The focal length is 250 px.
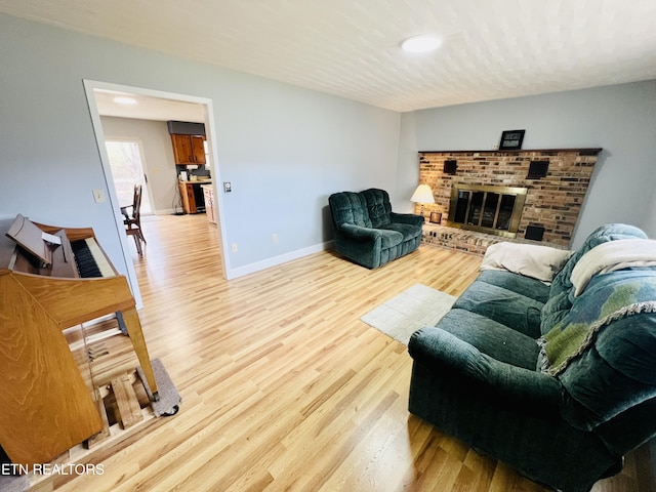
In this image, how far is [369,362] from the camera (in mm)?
1902

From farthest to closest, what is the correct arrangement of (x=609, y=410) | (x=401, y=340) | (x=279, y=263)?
1. (x=279, y=263)
2. (x=401, y=340)
3. (x=609, y=410)

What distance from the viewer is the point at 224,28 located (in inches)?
72.2

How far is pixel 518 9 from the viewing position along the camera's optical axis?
1.61 meters

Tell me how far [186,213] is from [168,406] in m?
6.48

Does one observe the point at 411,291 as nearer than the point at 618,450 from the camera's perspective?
No

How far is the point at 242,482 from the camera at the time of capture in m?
1.18

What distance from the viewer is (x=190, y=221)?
20.1 feet

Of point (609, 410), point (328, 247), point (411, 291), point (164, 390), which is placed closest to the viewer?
point (609, 410)

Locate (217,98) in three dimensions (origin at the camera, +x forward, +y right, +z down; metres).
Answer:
(2.67, -1.17, -1.57)

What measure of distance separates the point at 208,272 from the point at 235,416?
226 cm

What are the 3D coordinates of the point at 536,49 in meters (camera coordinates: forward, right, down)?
(2.16, 1.79, -1.69)

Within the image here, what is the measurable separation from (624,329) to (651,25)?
2371 mm

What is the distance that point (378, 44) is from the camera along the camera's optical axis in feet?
6.86

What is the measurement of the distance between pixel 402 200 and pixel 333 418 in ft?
15.2

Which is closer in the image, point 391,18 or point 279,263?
point 391,18

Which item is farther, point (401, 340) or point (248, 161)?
point (248, 161)

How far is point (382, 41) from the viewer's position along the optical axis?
6.67 ft

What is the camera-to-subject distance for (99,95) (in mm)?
3785

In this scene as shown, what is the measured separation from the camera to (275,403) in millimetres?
1575

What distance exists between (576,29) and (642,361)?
233cm

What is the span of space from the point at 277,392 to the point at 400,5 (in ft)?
8.48

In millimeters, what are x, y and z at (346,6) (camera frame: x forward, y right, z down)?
(1572, 119, -1498)
